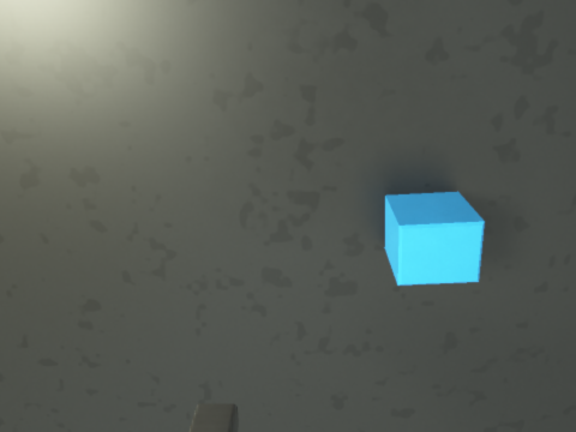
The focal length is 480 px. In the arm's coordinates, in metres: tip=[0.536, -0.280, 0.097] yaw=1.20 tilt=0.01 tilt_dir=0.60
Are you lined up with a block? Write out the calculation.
Block: pixel (433, 238)
Going straight down, the gripper lands at: (390, 266)
Gap right in the image ≈ 0.007 m
Gap up in the image ≈ 0.025 m
Image right, in the arm's axes = (cos(yaw), sin(yaw)) = (cos(1.20), sin(1.20)) = (0.362, 0.932)
Image up, in the arm's axes = (-sin(yaw), cos(yaw)) = (-0.932, 0.362)
Move = gap right × image right + gap up × image up = 0.007 × (0.362, 0.932) + 0.025 × (-0.932, 0.362) = (-0.021, 0.016) m
Goal = tip + move = (0.536, -0.280) + (-0.021, 0.016) = (0.515, -0.264) m
Distance to move = √((-0.021)² + 0.016²) = 0.026 m
Lined up (within 0.02 m)? 0.026 ≥ 0.02, so no
